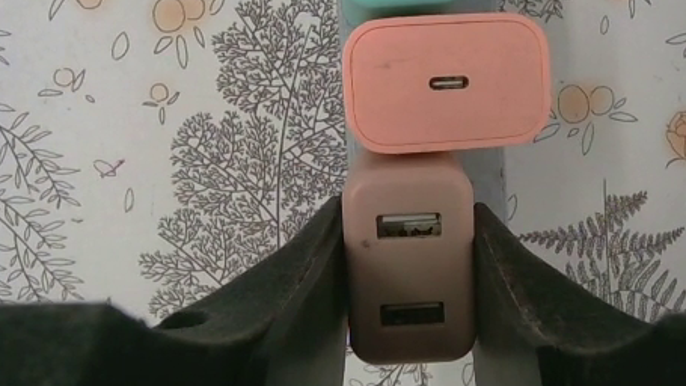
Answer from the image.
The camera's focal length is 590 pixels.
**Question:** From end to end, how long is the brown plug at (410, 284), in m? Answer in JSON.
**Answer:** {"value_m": 0.043}

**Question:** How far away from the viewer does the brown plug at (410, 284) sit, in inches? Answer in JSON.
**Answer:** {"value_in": 4.7}

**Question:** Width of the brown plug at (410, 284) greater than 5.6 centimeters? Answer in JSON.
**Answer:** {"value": false}

